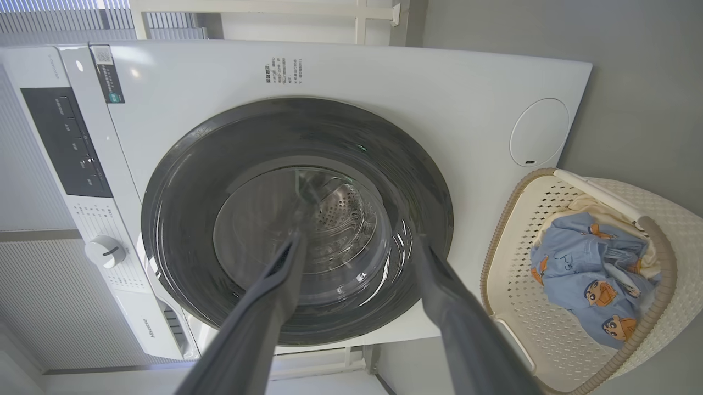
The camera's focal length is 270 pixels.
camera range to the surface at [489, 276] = 47.2 cm
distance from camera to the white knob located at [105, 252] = 38.9 cm
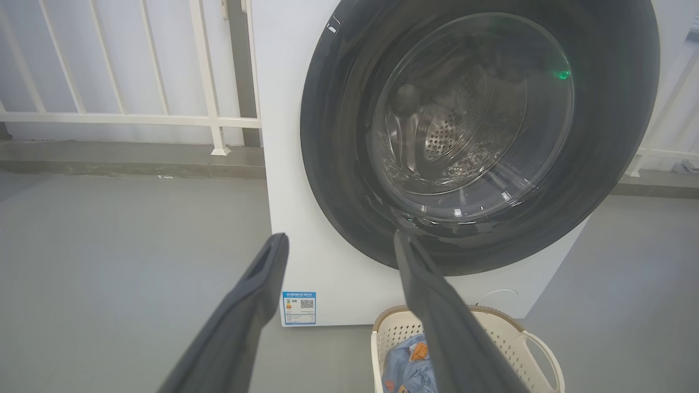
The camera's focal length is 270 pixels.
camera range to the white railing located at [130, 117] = 98.6 cm
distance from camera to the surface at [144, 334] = 53.6 cm
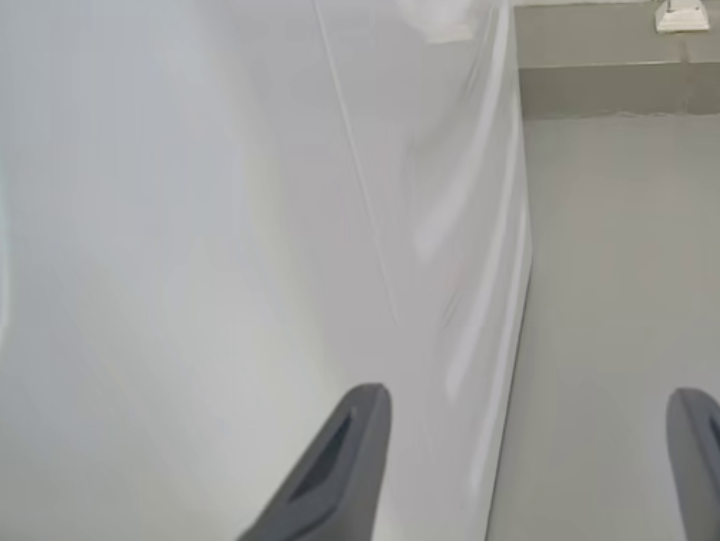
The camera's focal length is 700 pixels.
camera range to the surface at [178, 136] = 17.9 cm
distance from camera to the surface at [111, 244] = 21.0 cm
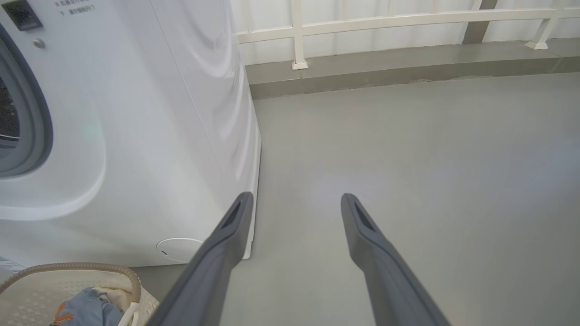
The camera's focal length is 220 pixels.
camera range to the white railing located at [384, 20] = 87.3 cm
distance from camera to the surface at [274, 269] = 43.6 cm
